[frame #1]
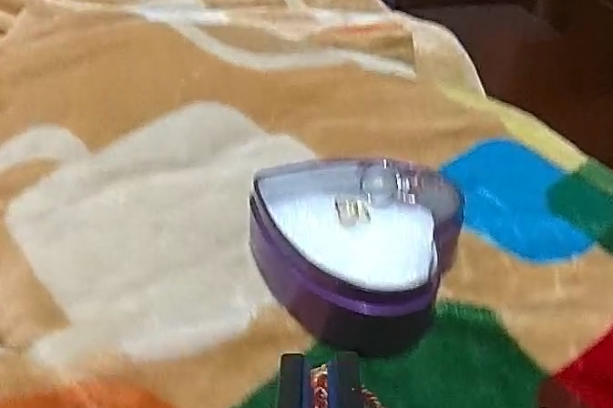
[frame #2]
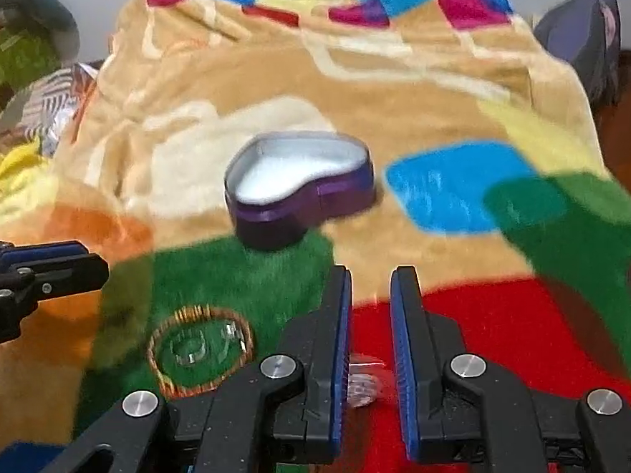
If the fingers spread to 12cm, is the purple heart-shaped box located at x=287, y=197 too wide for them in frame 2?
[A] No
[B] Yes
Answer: [A] No
